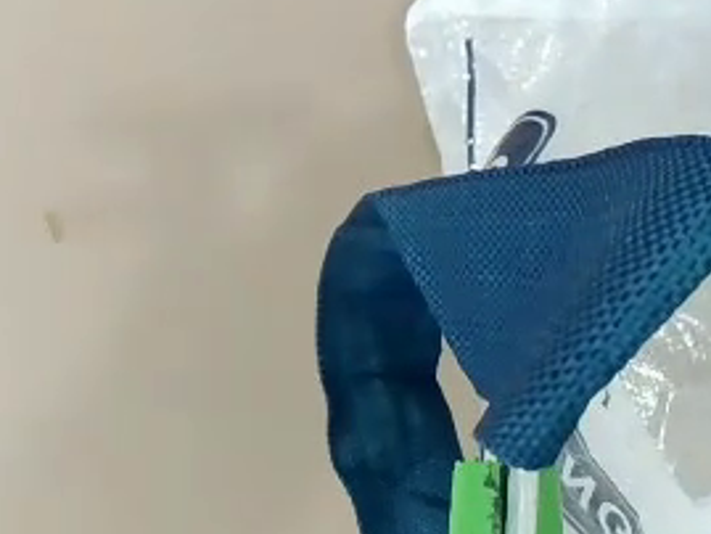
(1) what depth is the spot at (48, 101) at
No need to be exact.
Solution: ~38 cm
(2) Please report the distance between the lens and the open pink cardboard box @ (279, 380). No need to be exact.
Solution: not found
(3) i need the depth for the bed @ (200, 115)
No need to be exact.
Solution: not visible
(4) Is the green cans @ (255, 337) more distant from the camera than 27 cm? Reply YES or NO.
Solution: can't see any green cans
